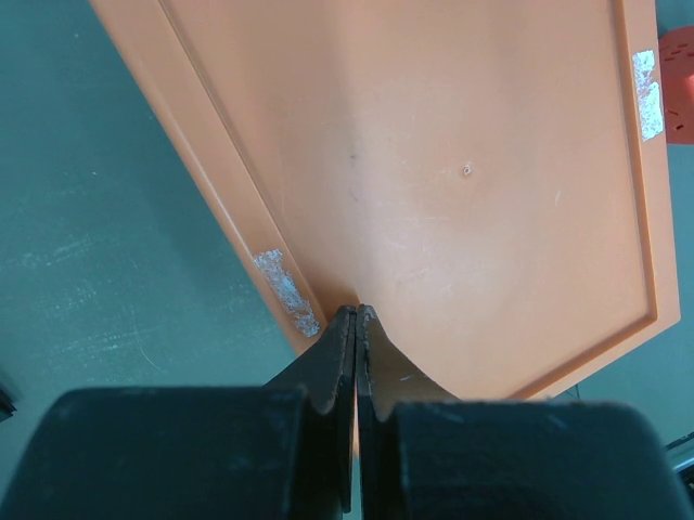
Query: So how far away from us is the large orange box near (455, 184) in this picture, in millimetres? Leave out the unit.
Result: 146
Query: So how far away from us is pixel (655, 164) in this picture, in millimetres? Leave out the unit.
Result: 165
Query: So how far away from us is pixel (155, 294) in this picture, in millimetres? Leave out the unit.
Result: 267
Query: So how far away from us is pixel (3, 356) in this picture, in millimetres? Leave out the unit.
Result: 254
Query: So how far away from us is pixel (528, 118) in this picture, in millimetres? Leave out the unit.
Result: 146
